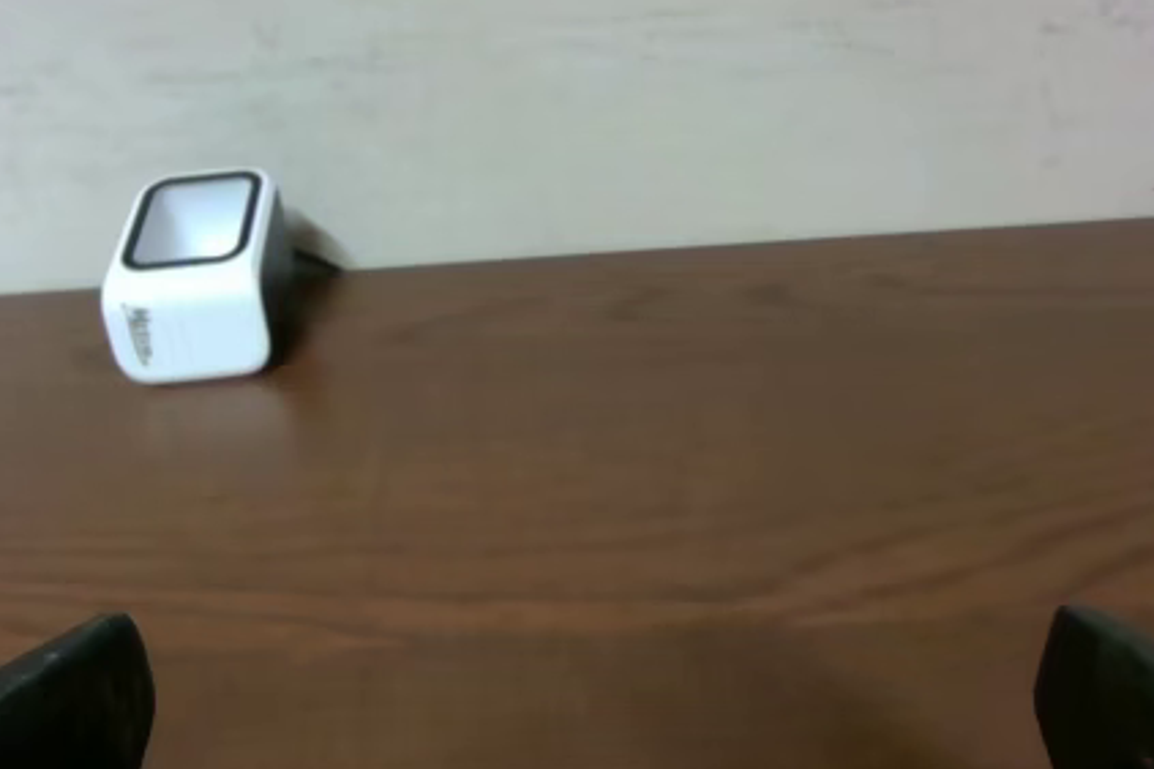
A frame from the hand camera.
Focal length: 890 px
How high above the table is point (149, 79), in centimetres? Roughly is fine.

around 14 cm

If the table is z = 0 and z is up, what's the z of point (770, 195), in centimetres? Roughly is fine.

around 3 cm

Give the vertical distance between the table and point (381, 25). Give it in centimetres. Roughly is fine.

around 16 cm

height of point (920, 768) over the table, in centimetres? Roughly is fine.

around 0 cm

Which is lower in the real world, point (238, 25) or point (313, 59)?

point (313, 59)

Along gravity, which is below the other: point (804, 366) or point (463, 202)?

point (804, 366)

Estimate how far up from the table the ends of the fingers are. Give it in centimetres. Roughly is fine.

around 17 cm

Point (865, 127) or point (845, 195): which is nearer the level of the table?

point (845, 195)

